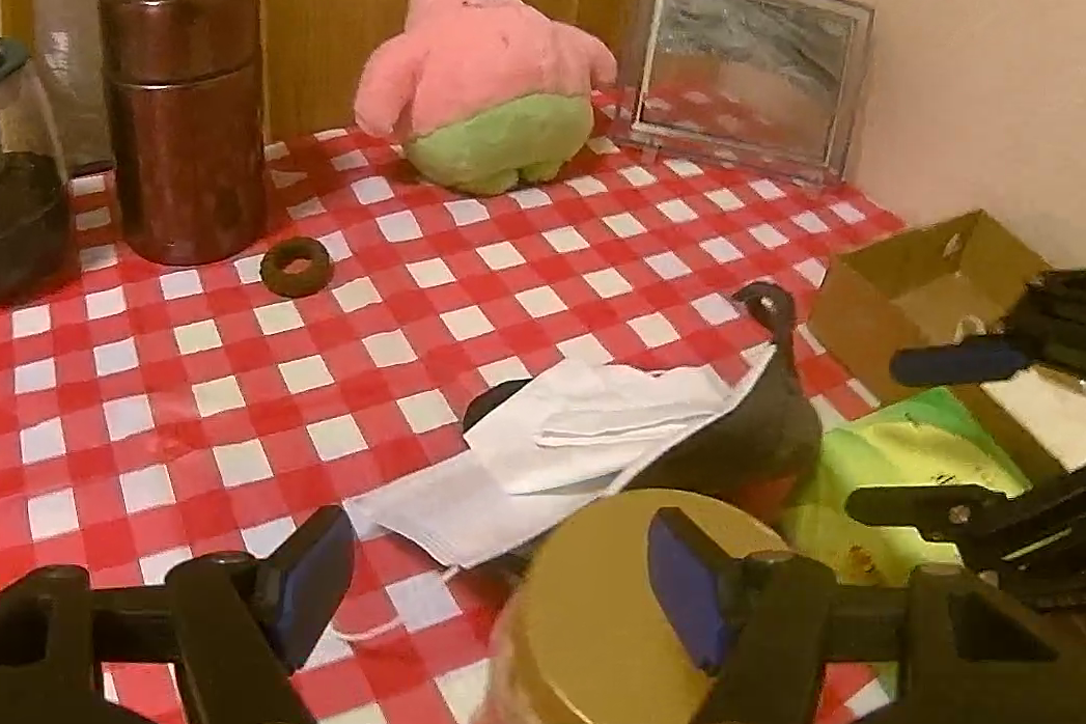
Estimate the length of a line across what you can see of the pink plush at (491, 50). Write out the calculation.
Actual size: about 16.0 cm
Edges: (407, 11), (592, 98)
Apparent size = sqrt((592 - 407)^2 + (98 - 11)^2) = 204 px
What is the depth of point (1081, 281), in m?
0.236
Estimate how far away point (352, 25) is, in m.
0.604
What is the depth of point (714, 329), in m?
0.501
